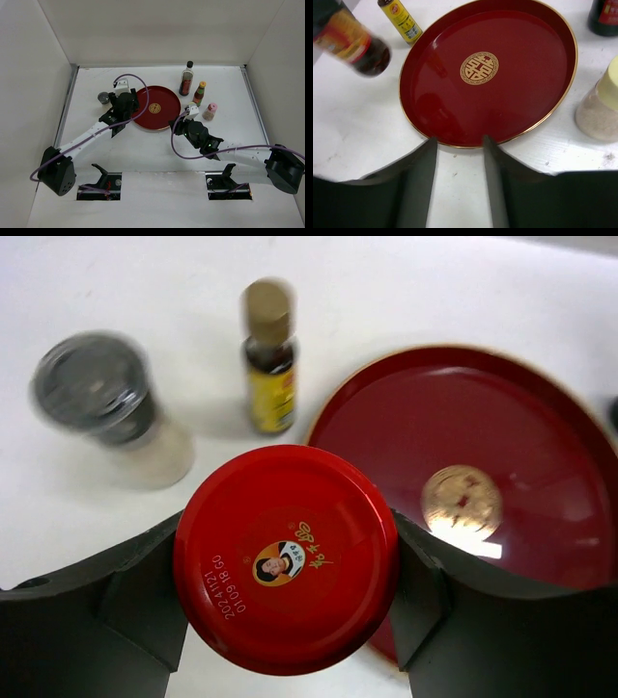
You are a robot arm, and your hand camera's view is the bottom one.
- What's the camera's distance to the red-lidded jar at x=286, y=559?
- 10.7 centimeters.
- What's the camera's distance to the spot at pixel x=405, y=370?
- 36.6 centimeters.
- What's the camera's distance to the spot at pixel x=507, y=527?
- 33.2 centimeters.
